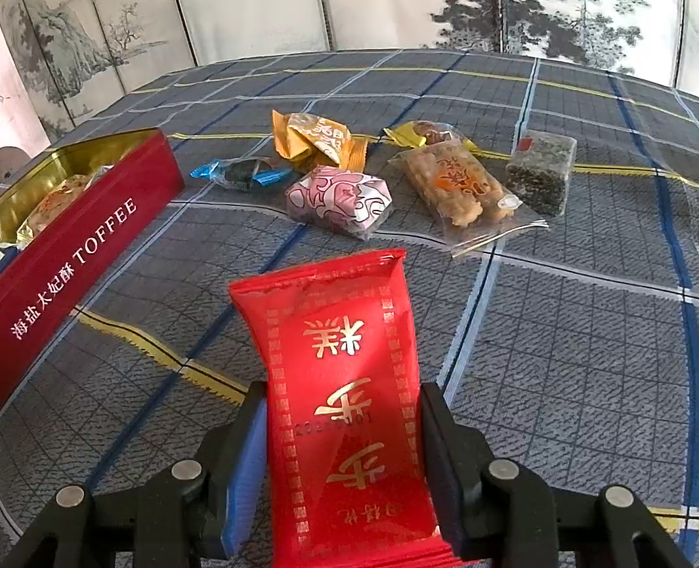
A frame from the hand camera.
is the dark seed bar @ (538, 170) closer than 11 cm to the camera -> No
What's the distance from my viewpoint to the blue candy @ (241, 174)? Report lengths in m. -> 0.26 m
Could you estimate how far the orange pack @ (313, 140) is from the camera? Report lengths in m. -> 0.24 m
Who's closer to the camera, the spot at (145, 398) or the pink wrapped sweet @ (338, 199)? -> The spot at (145, 398)
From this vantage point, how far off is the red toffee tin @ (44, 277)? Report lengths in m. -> 0.18 m
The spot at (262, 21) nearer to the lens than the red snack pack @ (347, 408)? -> No
